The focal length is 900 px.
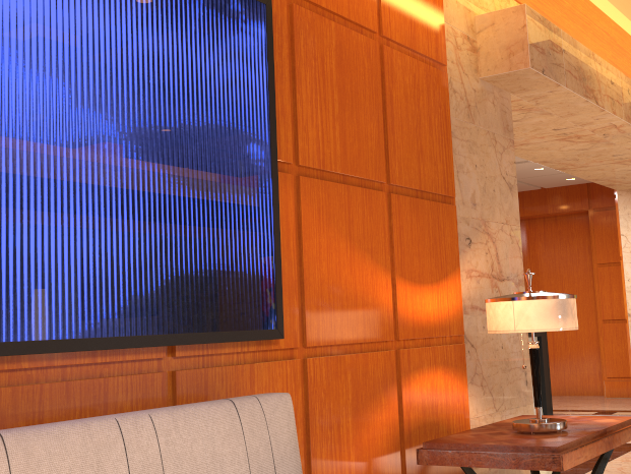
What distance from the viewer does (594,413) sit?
10755mm

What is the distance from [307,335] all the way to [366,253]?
2.09ft

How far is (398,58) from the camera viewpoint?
4852 mm

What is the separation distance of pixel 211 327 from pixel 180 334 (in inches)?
6.8

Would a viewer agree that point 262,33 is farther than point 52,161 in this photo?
Yes

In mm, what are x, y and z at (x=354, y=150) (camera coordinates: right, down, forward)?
(189, -426, 4389)

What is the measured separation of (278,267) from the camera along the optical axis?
3716 millimetres

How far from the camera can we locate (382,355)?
4.43m

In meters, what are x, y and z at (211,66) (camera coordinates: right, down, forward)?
(-0.40, -0.66, 3.50)

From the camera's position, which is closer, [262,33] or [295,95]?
[262,33]

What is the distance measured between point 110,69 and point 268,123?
0.86 m

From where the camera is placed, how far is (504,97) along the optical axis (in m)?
6.15

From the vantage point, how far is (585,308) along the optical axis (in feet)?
43.3

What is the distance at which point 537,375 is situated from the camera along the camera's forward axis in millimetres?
4470

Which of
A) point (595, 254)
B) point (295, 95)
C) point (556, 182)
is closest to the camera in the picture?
point (295, 95)

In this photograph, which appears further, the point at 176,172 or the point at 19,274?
the point at 176,172

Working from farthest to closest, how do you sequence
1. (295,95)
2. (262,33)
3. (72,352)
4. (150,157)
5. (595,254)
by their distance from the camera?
(595,254)
(295,95)
(262,33)
(150,157)
(72,352)

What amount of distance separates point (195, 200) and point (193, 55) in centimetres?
56

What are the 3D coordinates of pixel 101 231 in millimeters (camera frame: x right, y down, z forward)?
(-698, -19, 2970)

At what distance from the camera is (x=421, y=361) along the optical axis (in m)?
4.74

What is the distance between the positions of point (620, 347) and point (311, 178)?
9.67 m

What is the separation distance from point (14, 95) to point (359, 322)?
2075mm

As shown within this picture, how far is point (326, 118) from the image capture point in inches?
166
